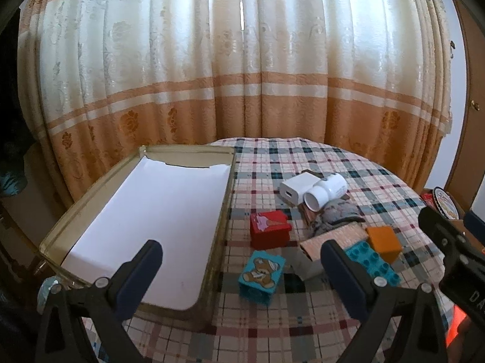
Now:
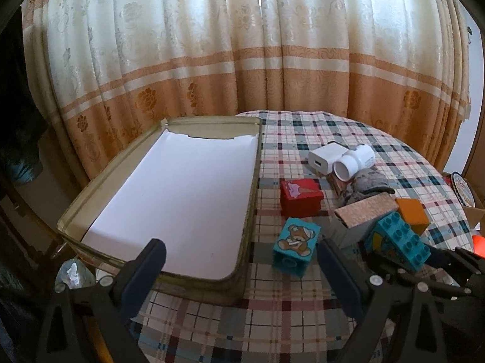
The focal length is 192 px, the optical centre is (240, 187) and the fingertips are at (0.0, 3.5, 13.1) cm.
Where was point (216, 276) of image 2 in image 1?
[180, 306]
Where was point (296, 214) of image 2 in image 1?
[264, 246]
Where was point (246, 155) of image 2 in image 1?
[218, 185]
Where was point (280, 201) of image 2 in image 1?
[249, 232]
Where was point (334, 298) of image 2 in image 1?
[300, 326]
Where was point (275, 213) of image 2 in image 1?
[244, 244]
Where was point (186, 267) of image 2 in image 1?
[156, 295]
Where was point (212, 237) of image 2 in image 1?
[182, 267]
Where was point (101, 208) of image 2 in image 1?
[80, 233]
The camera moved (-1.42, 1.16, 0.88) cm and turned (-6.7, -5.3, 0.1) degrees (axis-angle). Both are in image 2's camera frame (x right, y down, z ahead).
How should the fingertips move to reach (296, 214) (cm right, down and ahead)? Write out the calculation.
Match in image 1: (264, 246)
Lens distortion: small
Corrected for the turn = (264, 246) rotated by (6.7, 5.3, -0.1) degrees = (281, 223)
Shift in x = 281 − 296 = -15 px
Pixels from centre = 281 − 240 = 41 px
Depth = (focal length × move right − pixels from centre × move ahead) / shift = (192 × (-1.42) − 41 × 0.88) / (-15) = (-272.64 − 36.08) / (-15) = -308.72 / (-15) = 20.6 cm
Right of the camera ≈ 6.2 cm
Down from the camera ≈ 3.0 cm
Offset = (right, down, depth) − fingertips = (6.2, 3.0, 20.6) − (0.0, 3.5, 13.1) = (6.2, -0.5, 7.5) cm
Between the fingers? no
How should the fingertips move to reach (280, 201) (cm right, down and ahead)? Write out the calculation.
Match in image 1: (249, 232)
Lens distortion: small
Corrected for the turn = (249, 232) rotated by (6.7, 5.3, -0.1) degrees = (267, 209)
Shift in x = 267 − 280 = -13 px
Pixels from centre = 267 − 240 = 27 px
Depth = (focal length × move right − pixels from centre × move ahead) / shift = (192 × (-1.42) − 27 × 0.88) / (-13) = (-272.64 − 23.76) / (-13) = -296.4 / (-13) = 22.8 cm
Right of the camera = (x − centre x) × depth / focal length = (280 − 240) × 22.8 / 192 = 4.8 cm
Down from the camera = (y − centre y) × depth / focal length = (201 − 187) × 22.8 / 192 = 1.7 cm
Offset = (right, down, depth) − fingertips = (4.8, 1.7, 22.8) − (0.0, 3.5, 13.1) = (4.8, -1.8, 9.7) cm
Between the fingers? no
